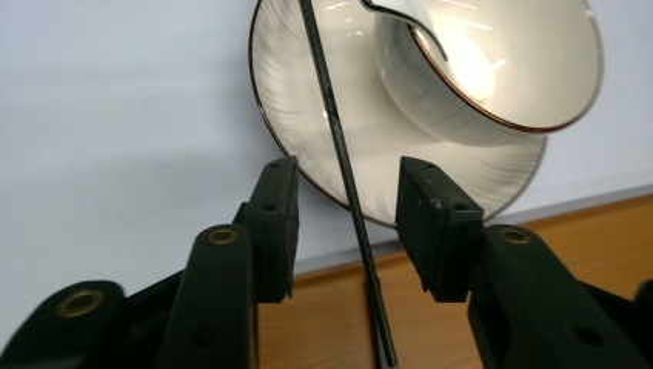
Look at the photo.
Pixel (321, 188) lies at roughly 16 cm from the camera.
The distance of pixel (216, 268) from pixel (606, 76) is about 34 cm.
From the lens, pixel (222, 300) is about 6 cm away.
Pixel (216, 268) is at a depth of 6 cm.
The distance from the camera to pixel (606, 76) comes out to 27 cm.
The segment joining pixel (473, 71) and pixel (321, 188) has a length of 12 cm.
The camera sees pixel (247, 113) at a depth of 19 cm.
Measured in 3D, the distance from pixel (93, 65) to pixel (222, 300) is 18 cm.
